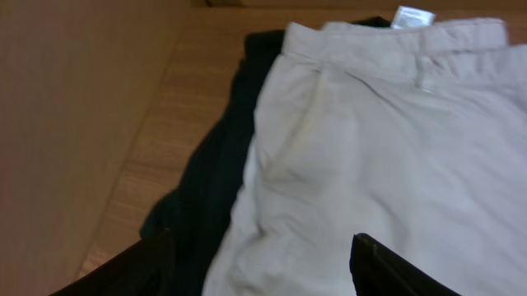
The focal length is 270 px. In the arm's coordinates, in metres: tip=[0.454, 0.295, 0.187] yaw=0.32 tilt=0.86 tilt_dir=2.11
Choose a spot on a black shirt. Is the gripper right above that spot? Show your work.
Black shirt: at (209, 189)
Spot straight below the gripper: (303, 250)
Error right in the image ≈ -0.096 m
Error up in the image ≈ 0.058 m
Image right, in the arm's axes = (cos(yaw), sin(yaw)) = (cos(0.32), sin(0.32)) = (0.949, 0.315)
Image up, in the arm's axes = (-sin(yaw), cos(yaw)) = (-0.315, 0.949)
Move = error right × image right + error up × image up = -0.096 × (0.949, 0.315) + 0.058 × (-0.315, 0.949) = (-0.109, 0.025) m
New position = tip + move = (0.454, 0.295) + (-0.109, 0.025) = (0.345, 0.320) m
Length of the move = √((-0.109)² + 0.025²) = 0.112 m
Lined up (within 0.02 m)? 0.112 ≥ 0.02, so no
